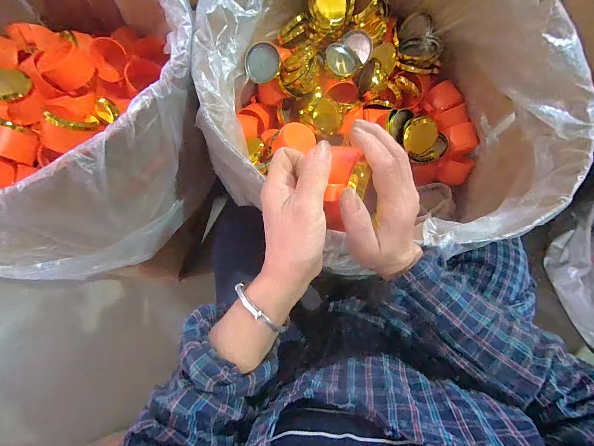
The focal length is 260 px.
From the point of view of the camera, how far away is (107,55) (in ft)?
2.104

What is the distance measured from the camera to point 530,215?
0.376m

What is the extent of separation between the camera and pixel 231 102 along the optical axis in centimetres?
45.2

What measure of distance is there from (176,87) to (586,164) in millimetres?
582

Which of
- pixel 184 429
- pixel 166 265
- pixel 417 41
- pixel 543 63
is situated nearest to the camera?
pixel 184 429

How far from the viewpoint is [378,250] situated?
0.237 m

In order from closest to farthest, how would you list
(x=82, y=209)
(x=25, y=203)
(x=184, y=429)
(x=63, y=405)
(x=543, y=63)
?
(x=184, y=429)
(x=25, y=203)
(x=82, y=209)
(x=543, y=63)
(x=63, y=405)

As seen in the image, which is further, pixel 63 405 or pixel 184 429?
pixel 63 405

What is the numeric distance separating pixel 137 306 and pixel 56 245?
1.575ft

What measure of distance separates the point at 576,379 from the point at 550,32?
513 millimetres

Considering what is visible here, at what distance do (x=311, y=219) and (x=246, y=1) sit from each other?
0.470 meters

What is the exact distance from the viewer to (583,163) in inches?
14.13

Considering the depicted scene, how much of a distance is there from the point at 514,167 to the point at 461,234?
292 mm

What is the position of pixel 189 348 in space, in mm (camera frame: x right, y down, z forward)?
(-92, 107, 222)

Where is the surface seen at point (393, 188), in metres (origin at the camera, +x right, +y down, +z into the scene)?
(0.082, -0.029, 0.220)

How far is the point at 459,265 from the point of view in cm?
45.1

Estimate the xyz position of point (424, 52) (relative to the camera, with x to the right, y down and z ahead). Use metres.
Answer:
(0.307, -0.413, 0.633)

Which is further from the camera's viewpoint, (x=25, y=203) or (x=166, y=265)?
(x=166, y=265)

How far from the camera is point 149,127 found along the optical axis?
1.244 feet

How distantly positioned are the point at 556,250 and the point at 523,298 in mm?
600

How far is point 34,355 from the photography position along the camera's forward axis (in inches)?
36.20

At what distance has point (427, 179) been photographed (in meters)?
0.727

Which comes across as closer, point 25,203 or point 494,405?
point 494,405
